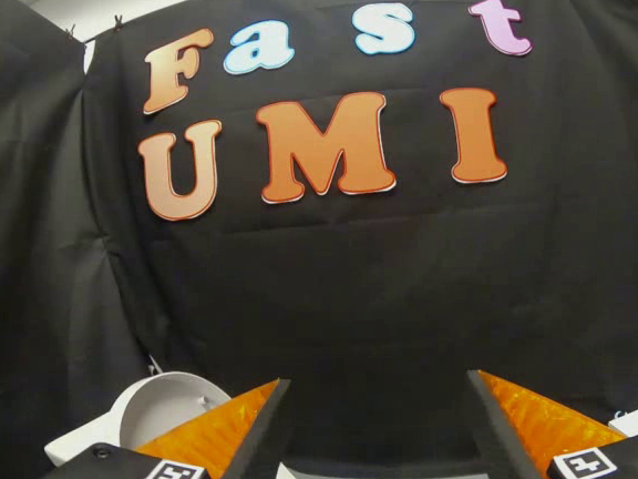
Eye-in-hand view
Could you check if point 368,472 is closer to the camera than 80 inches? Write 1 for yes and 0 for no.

1

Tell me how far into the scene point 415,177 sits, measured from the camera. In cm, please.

97.7

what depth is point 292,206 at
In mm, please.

1041

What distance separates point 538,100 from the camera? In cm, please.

90.4

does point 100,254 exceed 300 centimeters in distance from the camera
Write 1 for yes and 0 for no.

0

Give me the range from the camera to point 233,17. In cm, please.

115.9

